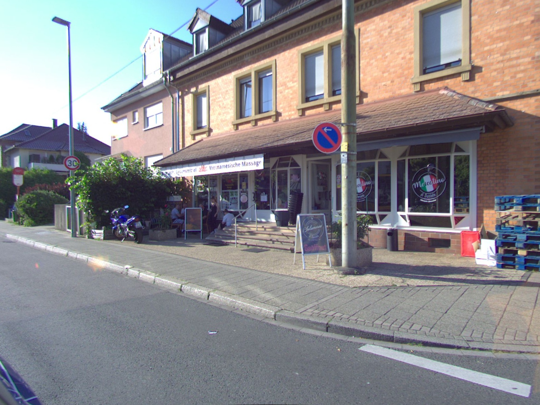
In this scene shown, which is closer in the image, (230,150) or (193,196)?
(230,150)

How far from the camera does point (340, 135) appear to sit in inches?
256

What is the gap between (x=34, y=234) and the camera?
1593 cm

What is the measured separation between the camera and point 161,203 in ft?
52.5

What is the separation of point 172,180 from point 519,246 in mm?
14427

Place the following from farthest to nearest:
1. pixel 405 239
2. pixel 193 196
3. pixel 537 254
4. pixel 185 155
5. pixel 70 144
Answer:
pixel 70 144 → pixel 193 196 → pixel 185 155 → pixel 405 239 → pixel 537 254

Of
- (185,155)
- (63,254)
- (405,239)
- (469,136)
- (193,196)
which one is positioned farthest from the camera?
(193,196)

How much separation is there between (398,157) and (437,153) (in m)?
1.13

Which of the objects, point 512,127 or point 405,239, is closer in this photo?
point 512,127

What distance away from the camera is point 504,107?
255 inches

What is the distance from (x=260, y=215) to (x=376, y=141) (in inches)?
231

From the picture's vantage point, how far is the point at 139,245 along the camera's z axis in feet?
36.7

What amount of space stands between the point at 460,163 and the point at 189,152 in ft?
34.1

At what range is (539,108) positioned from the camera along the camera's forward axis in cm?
743

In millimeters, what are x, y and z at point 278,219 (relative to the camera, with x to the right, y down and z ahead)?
(284, 519, 10859)

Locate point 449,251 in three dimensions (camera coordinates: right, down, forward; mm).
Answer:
(4564, 1212, 8560)

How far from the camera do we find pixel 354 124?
6.51 m

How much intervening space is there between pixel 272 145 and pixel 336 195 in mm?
2579

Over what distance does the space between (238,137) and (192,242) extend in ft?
14.1

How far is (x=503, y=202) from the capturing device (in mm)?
7878

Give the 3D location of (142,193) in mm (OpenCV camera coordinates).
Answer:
(-5719, -372, 15155)

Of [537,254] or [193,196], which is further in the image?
[193,196]

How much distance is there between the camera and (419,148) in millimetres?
9160
